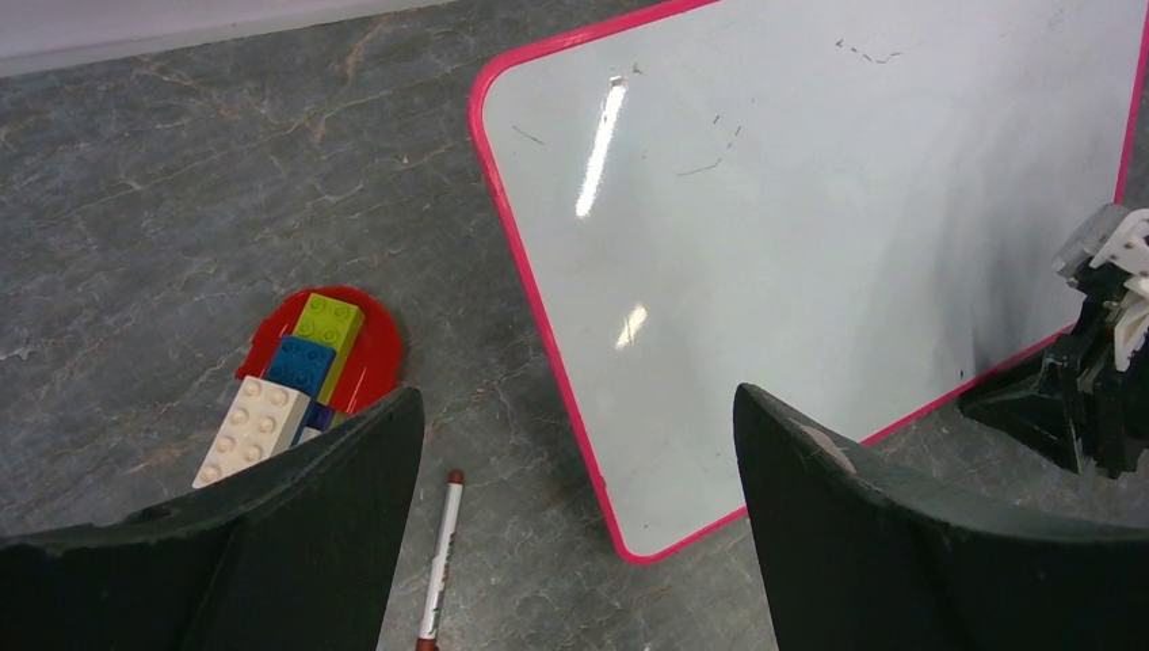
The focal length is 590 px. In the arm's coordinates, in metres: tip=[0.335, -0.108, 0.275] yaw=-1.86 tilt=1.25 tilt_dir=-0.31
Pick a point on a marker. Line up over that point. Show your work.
Marker: at (441, 563)
Spot straight below the gripper: (551, 494)
Error right in the image ~ -0.068 m
Error up in the image ~ -0.043 m
Image right, in the arm's axes = (cos(yaw), sin(yaw)) = (cos(-1.86), sin(-1.86)) = (-0.285, -0.958)
Image up, in the arm's axes = (-sin(yaw), cos(yaw)) = (0.958, -0.285)
Move = error right * image right + error up * image up = -0.068 * (-0.285, -0.958) + (-0.043) * (0.958, -0.285) = (-0.022, 0.077) m
Goal = tip + move = (0.335, -0.108) + (-0.022, 0.077) = (0.313, -0.031) m
Length of the move = sqrt((-0.022)**2 + 0.077**2) = 0.080 m
Already lined up (within 0.02 m)? 0.080 >= 0.02, so no
